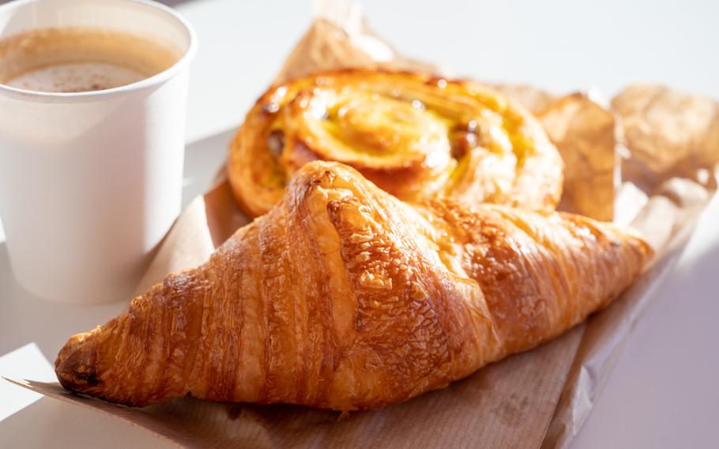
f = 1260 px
From the camera's point of view, is the croissant seen at <354, 299> more than 18 centimetres away? Write 1 for yes and 0 for no.
=> 1
From the camera's point of view, is point <24, 353> more than 50 centimetres away? Write 1 for yes and 0 for no.
=> 0
From the camera's point of view, is point <335, 288> more than 26 centimetres away? Write 1 for yes and 0 for no.
=> 1
From the camera's point of view, is point <596, 369> more than 80 centimetres away? Write 1 for yes and 0 for no.
=> 0
